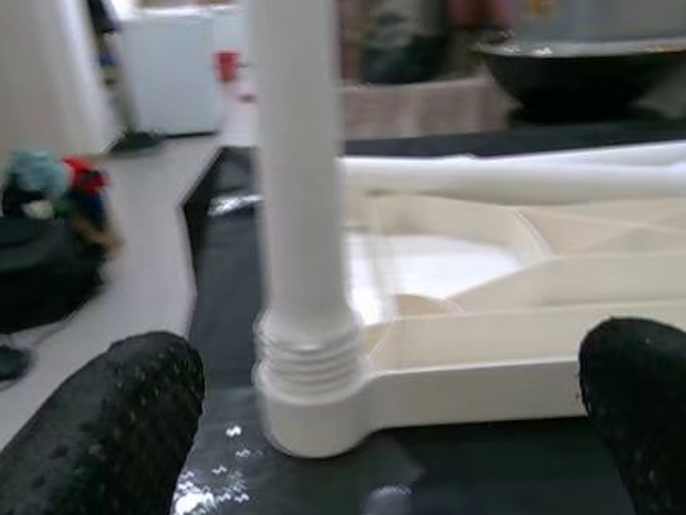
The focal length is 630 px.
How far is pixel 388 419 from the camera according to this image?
0.326m

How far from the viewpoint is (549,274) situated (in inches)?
16.79

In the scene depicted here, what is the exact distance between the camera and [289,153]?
10.76 inches

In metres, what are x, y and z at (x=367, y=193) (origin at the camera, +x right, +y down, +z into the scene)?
(0.022, -0.058, 0.577)

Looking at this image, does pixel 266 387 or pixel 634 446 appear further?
pixel 266 387

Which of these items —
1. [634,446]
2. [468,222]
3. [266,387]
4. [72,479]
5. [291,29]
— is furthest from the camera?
[468,222]

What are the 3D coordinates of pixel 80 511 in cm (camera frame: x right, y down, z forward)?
(-2.7, 2.6, 6.2)

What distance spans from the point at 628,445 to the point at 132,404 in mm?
66

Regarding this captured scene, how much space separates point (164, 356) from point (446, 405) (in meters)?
0.259

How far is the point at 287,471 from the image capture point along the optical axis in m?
0.307

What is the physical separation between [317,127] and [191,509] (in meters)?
0.187

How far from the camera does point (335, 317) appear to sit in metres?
0.313

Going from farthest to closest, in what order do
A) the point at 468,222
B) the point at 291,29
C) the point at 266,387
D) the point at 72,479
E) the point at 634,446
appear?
the point at 468,222
the point at 266,387
the point at 291,29
the point at 634,446
the point at 72,479

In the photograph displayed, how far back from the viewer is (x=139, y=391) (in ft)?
0.256

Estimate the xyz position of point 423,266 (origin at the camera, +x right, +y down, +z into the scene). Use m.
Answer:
(0.066, 0.008, 0.507)

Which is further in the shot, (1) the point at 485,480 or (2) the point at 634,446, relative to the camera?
(1) the point at 485,480

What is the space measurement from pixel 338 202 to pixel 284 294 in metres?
0.051

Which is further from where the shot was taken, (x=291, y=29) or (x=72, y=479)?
(x=291, y=29)

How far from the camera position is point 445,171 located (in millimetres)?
568

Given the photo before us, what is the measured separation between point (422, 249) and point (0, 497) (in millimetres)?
499

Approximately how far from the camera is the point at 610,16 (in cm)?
97.0

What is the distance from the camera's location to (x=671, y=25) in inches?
38.89
